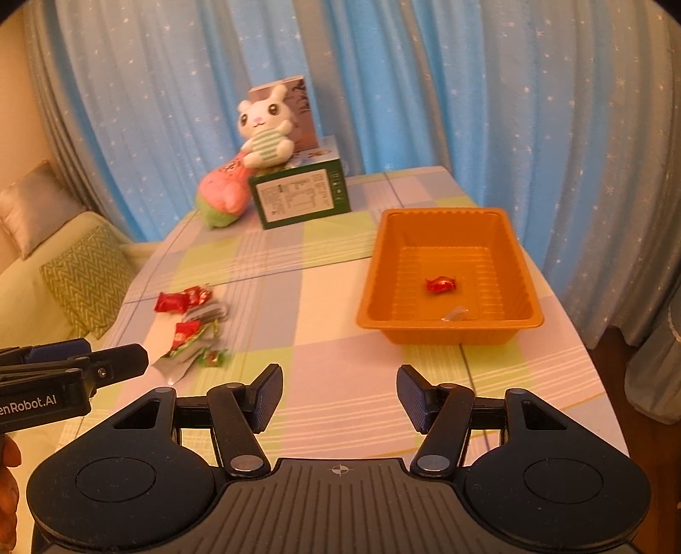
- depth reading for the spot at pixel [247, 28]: 26.4 in
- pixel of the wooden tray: not visible
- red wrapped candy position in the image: [441, 284]
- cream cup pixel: cream cup not found
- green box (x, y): [302, 198]
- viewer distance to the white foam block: not in view
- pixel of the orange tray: [519, 260]
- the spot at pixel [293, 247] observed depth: 24.7 in
